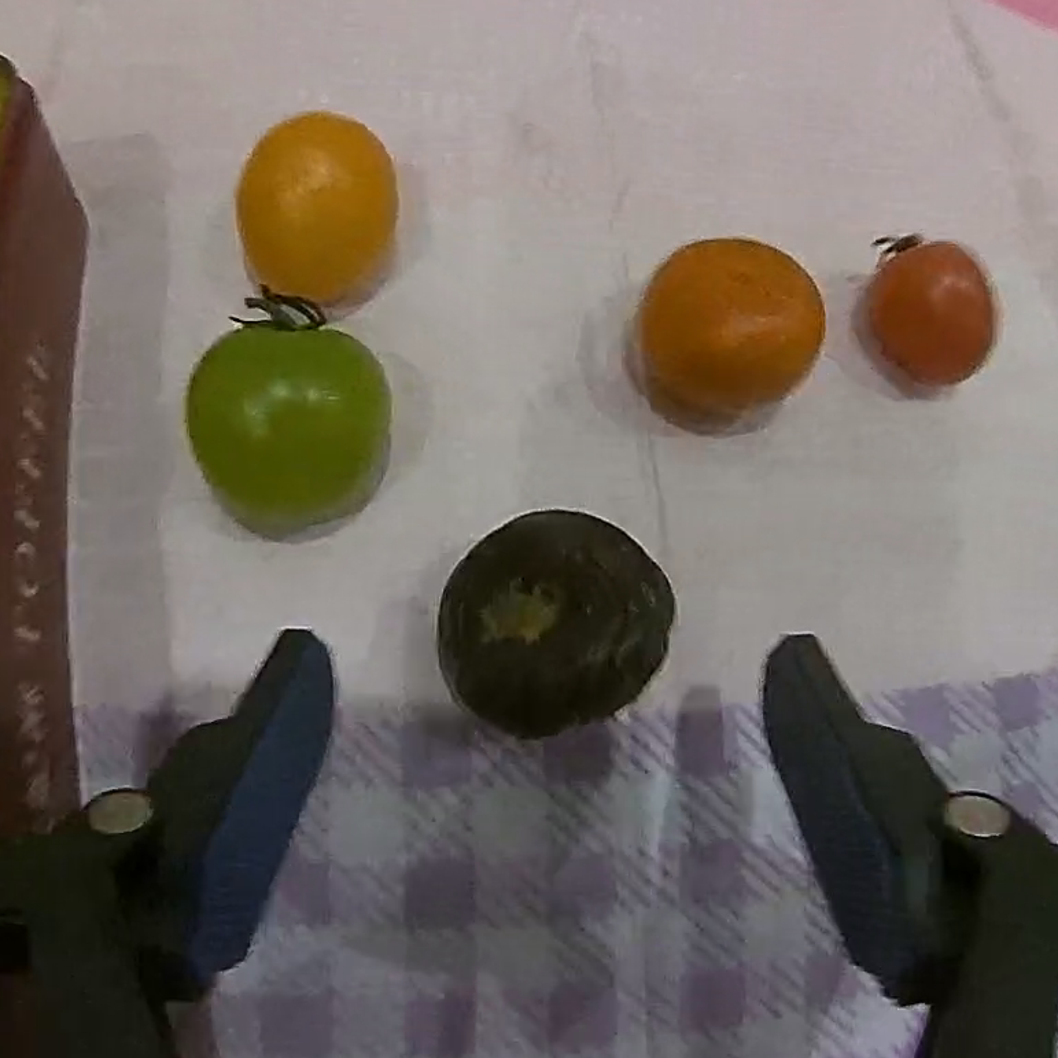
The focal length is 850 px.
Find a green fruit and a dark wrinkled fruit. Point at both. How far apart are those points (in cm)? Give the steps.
Green fruit: at (284, 415), depth ≈ 13.4 cm
Dark wrinkled fruit: at (552, 625), depth ≈ 13.2 cm
Offset across the image ≈ 5.5 cm
Depth offset = 13.4 - 13.2 = 0.2 cm
Straight-line distance = sqrt(offset across the image^2 + depth offset^2) = sqrt(5.5^2 + 0.2^2) = 5.5 cm
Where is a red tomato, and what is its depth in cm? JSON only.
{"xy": [933, 309], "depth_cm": 17.1}
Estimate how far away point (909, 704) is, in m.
0.159
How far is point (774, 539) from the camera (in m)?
0.169
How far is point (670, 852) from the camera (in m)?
0.141
